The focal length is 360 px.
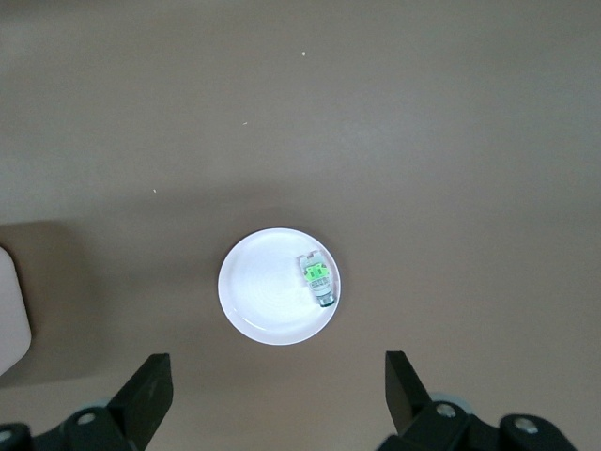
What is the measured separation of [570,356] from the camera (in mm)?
599

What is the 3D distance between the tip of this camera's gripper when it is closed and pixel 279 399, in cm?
48.8

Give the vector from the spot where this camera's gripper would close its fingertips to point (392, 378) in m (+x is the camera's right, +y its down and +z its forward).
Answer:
(0.045, -0.003, -0.029)

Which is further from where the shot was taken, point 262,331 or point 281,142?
point 262,331

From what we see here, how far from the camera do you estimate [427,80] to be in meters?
0.53

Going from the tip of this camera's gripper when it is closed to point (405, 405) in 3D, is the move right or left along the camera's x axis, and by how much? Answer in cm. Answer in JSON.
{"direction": "right", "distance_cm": 4.5}

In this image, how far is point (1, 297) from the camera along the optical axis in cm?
49.8

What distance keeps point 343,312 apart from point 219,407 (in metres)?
0.26

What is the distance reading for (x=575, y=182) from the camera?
0.55 m

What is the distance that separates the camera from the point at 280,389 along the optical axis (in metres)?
0.59

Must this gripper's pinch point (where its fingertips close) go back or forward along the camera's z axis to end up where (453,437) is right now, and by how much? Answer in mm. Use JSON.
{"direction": "back", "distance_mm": 71}

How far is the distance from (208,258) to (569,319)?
59.0 centimetres

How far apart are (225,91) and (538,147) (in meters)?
0.47

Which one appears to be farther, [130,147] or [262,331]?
[262,331]

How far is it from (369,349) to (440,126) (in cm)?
36.3

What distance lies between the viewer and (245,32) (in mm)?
508

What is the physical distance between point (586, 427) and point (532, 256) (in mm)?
324

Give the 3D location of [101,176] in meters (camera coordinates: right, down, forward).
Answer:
(-0.296, -0.075, 0.533)

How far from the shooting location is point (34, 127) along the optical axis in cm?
51.9

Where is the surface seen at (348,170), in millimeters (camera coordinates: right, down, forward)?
(69, -84, 542)

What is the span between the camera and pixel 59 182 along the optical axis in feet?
1.75

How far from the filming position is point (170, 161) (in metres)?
0.53

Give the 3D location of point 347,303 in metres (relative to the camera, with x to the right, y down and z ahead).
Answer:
(0.071, 0.120, 0.573)

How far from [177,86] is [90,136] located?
0.15m

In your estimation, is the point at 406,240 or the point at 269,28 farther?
the point at 406,240
